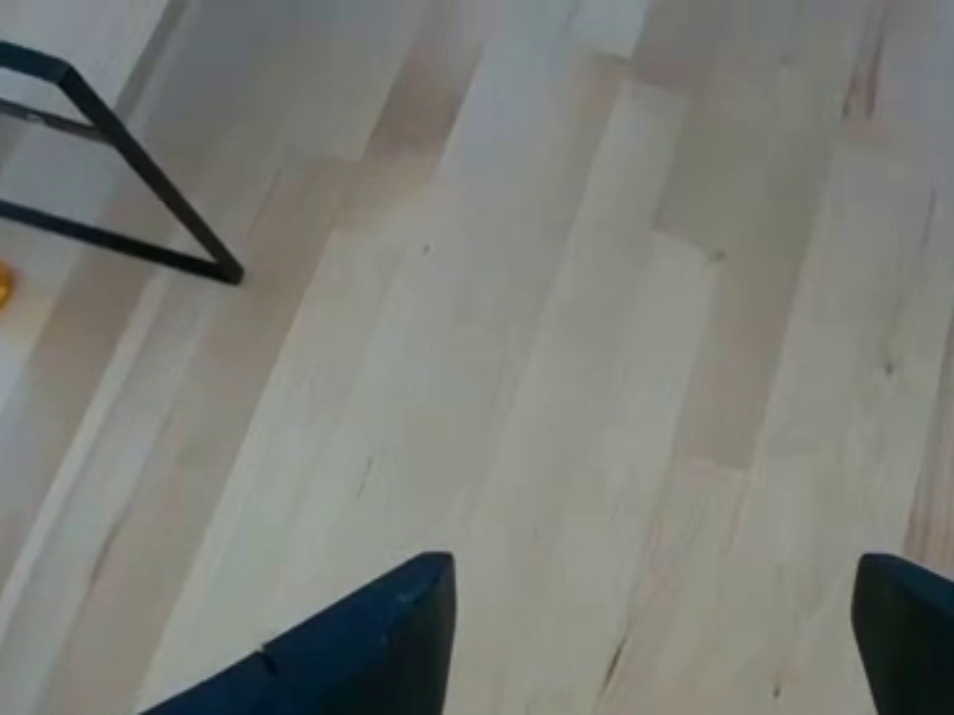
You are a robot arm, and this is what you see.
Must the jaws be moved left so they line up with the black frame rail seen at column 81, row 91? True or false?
True
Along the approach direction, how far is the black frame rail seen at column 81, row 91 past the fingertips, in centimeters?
26.3
